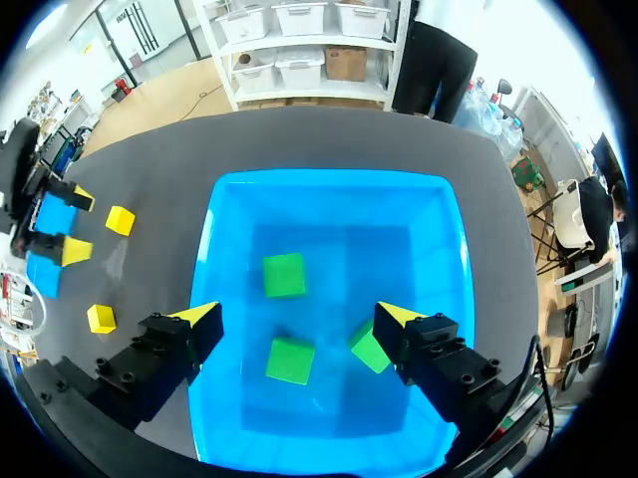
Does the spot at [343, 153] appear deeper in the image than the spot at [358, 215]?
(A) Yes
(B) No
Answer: (A)
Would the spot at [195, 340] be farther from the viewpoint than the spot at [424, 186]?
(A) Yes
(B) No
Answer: (B)
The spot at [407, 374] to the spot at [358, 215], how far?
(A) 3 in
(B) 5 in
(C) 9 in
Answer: (B)
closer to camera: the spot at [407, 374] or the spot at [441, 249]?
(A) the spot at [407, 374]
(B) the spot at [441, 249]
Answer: (A)
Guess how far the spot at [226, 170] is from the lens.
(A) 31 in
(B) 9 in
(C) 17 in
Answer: (B)
